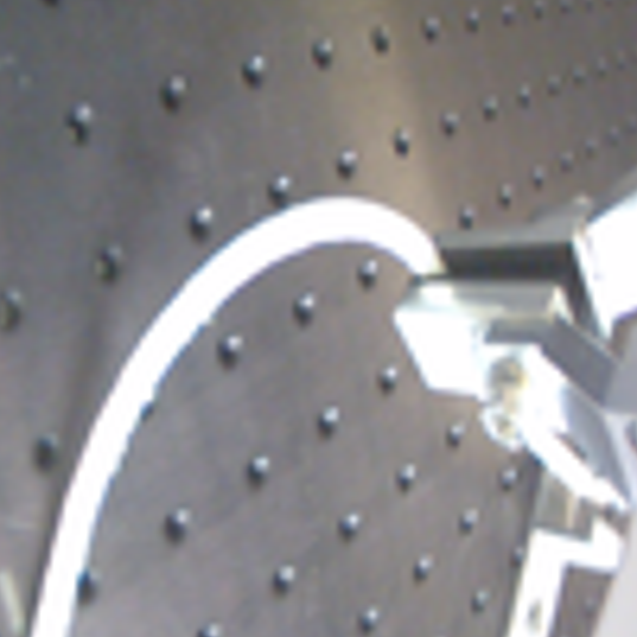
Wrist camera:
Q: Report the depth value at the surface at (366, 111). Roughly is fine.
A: It's about 205 millimetres away.
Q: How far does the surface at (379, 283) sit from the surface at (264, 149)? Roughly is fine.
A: ~51 millimetres
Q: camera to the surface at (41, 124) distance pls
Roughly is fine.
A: I'd say 141 millimetres.
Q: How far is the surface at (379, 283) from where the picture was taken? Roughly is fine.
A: Depth: 208 millimetres.
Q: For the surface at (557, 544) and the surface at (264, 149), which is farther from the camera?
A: It's the surface at (557, 544).
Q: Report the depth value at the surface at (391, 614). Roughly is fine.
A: Somewhere near 210 millimetres.
